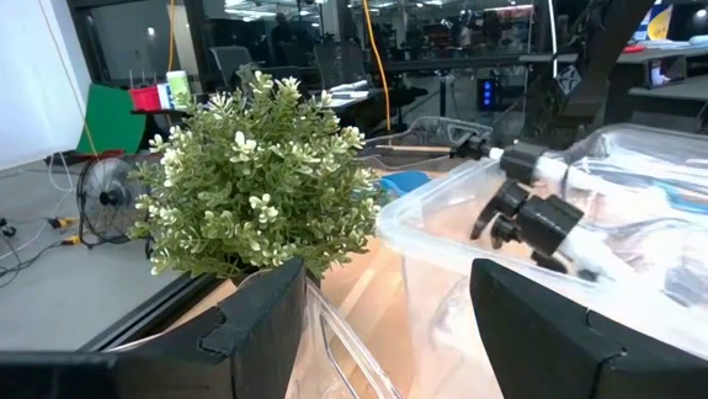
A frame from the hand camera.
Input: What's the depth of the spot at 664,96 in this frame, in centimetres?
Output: That's 109.6cm.
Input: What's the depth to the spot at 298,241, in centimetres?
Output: Estimated at 27.6cm.
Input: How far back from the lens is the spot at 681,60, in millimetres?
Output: Around 1149mm.
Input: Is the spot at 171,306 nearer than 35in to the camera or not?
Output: yes
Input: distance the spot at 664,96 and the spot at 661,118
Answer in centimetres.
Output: approx 6.0cm
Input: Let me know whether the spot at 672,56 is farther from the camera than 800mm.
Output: yes
